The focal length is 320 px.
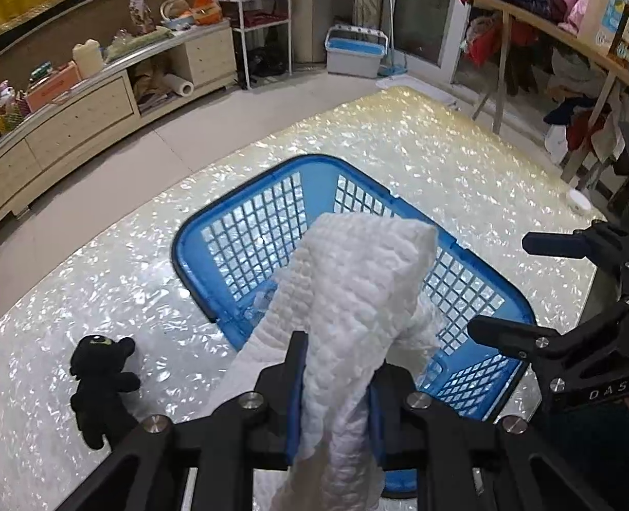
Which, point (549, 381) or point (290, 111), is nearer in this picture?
point (549, 381)

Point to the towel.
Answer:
(354,303)

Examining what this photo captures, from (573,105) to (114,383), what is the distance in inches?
41.67

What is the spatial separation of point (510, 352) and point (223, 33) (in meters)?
1.70

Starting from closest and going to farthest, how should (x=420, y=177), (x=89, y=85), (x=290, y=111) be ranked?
(x=420, y=177)
(x=89, y=85)
(x=290, y=111)

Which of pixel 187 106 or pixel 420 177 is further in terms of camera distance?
pixel 187 106

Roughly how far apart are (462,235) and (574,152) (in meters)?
0.64

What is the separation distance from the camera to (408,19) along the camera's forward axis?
1.56 m

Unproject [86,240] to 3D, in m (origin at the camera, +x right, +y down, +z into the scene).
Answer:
(-0.851, -0.055, 0.948)

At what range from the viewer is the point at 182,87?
1.31 meters

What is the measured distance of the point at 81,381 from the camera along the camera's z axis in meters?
0.25

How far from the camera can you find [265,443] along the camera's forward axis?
0.213 ft

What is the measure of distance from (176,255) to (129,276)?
7.88 inches

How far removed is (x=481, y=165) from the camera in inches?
19.37

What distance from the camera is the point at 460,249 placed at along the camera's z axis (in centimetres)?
22.8

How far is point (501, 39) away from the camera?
0.60 m

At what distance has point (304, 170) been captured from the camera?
292 mm

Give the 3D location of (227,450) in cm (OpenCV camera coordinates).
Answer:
(-2.0, 4.3, 5.8)
